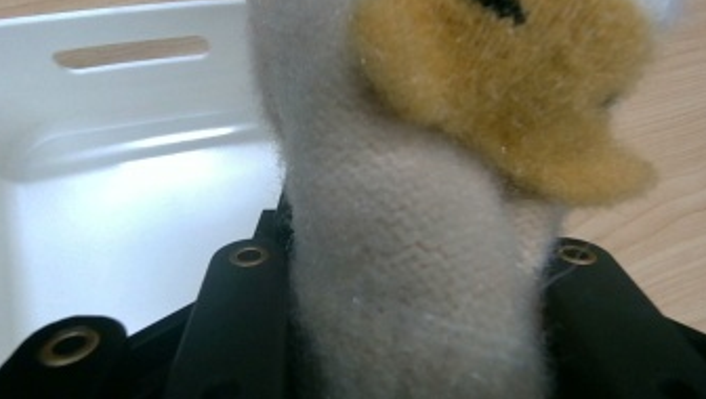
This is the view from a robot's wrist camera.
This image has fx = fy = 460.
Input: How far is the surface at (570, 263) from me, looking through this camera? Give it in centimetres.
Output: 7.9 cm or so.
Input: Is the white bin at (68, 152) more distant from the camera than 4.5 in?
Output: Yes
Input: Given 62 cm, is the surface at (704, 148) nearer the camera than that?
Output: Yes
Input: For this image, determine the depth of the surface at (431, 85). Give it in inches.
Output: 2.4 in or so.
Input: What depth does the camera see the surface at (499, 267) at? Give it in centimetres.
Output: About 6.5 cm from the camera.
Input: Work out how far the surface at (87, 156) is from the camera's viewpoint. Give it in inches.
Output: 10.5 in from the camera.
